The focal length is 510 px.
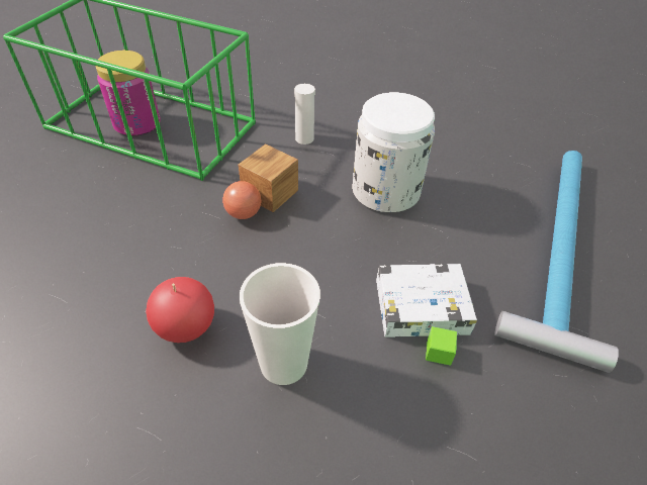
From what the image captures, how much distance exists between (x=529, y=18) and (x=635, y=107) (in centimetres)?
33.5

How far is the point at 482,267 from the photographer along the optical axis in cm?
59.3

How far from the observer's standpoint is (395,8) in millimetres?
1066

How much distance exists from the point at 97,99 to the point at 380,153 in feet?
1.62

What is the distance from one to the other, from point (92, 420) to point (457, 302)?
0.36 metres

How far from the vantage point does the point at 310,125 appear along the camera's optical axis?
722 mm

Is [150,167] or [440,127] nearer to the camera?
[150,167]

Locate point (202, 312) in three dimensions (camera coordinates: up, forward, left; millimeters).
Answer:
(-67, 486, 115)

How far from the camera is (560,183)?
67.6 centimetres

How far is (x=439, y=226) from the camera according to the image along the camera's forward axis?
25.03 inches

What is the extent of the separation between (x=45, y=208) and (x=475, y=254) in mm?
531

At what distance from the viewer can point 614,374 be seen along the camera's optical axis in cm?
50.4

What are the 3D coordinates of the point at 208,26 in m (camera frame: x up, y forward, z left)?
(0.288, 0.683, 0.153)

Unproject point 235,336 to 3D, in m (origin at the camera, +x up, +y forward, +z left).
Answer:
(-0.096, 0.520, 0.090)

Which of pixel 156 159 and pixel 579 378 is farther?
pixel 156 159

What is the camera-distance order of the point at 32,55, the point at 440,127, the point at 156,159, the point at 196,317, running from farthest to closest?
the point at 32,55, the point at 440,127, the point at 156,159, the point at 196,317

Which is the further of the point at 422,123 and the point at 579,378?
the point at 422,123

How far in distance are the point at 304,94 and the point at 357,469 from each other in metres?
0.47

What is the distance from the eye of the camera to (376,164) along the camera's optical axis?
59.4cm

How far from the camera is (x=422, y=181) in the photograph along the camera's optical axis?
2.075 ft

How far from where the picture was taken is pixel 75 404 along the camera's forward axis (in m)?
0.47

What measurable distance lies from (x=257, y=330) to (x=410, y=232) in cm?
28.2

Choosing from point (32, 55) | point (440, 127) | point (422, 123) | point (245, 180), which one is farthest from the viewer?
point (32, 55)
